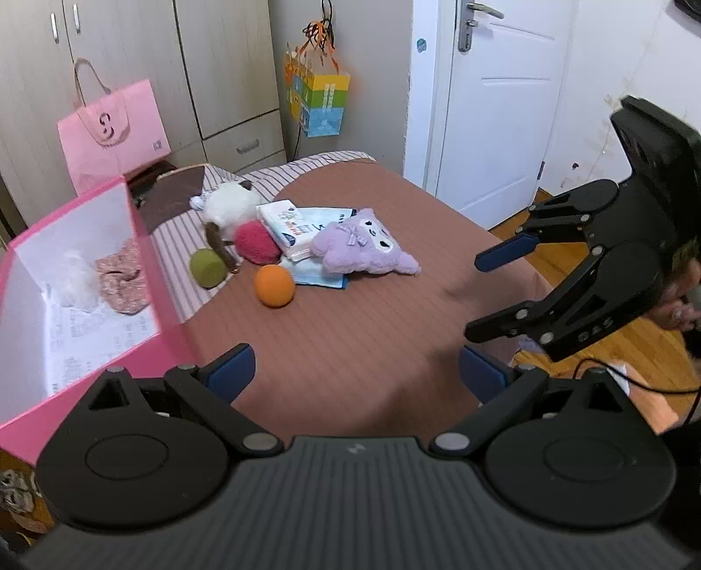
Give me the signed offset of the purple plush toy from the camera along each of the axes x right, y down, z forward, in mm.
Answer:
(5, -26, 322)
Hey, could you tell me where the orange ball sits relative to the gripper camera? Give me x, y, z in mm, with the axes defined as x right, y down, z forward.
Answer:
(-78, 13, 312)
